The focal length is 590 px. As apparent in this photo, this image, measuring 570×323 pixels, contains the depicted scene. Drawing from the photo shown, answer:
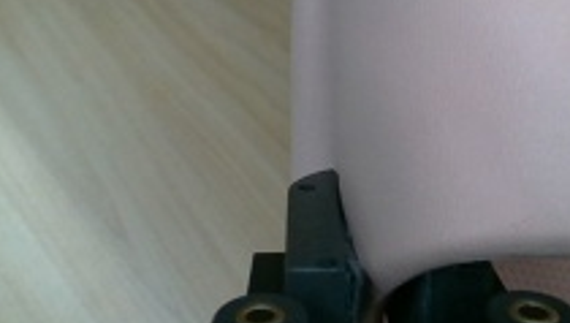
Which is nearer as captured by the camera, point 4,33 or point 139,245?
point 139,245

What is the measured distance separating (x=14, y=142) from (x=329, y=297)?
12.01 inches

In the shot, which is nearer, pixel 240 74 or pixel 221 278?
pixel 221 278

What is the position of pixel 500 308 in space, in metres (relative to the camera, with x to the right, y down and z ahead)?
(0.028, 0.019, 0.074)

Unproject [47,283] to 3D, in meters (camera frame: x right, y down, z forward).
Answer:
(-0.129, 0.067, 0.325)

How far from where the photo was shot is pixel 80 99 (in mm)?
346

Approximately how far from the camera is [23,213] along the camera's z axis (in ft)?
1.09

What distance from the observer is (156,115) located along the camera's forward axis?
1.131ft

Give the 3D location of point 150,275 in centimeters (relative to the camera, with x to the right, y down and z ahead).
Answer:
(-7.4, 6.3, 32.7)

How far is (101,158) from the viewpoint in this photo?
33.9 cm

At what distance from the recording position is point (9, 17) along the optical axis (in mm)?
354

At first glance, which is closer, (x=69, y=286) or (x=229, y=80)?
(x=69, y=286)

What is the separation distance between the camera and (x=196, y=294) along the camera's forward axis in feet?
1.07

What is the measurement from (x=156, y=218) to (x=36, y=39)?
128 mm

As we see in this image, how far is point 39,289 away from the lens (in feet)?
1.06

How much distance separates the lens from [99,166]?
33.8cm

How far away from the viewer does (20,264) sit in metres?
0.33

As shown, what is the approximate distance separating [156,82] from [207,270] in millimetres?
113

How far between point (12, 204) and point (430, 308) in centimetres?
30.6

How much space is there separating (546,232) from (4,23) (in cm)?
35.1
